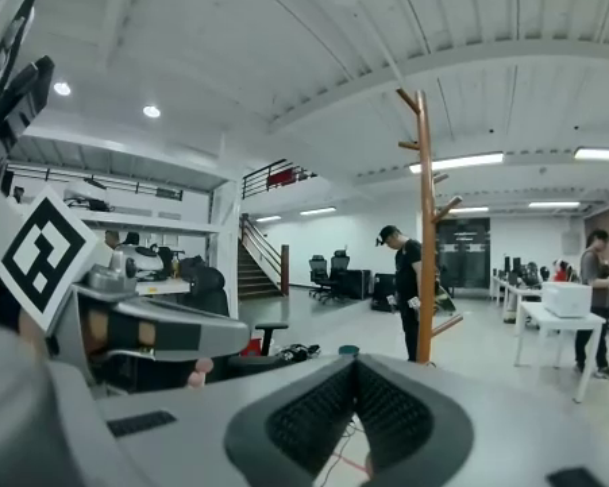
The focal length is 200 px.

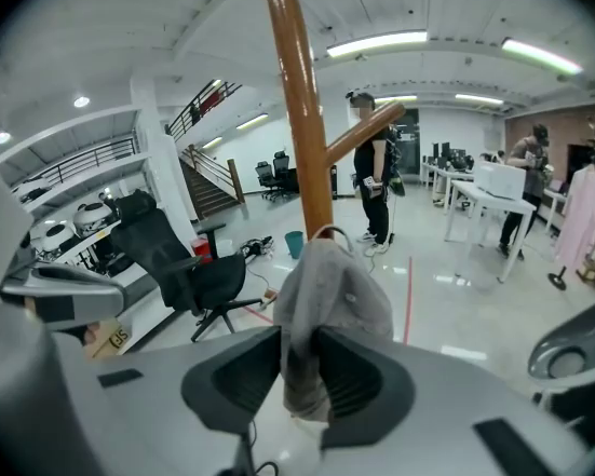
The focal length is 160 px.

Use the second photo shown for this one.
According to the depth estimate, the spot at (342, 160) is 3.6 meters from the camera.
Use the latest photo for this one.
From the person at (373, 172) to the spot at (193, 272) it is 1.7 meters.
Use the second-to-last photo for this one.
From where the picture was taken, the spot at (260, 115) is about 2.2 meters away.
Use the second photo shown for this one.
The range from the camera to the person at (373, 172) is 1.4 meters.
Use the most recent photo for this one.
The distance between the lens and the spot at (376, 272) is 1.4 meters.
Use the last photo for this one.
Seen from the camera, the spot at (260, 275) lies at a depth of 1.7 meters.
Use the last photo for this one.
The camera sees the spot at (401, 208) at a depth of 2.7 meters.
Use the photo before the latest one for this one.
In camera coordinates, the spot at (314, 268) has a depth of 5.0 meters.
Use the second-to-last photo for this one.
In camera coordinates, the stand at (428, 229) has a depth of 0.4 meters.
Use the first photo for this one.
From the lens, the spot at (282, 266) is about 4.9 meters away.
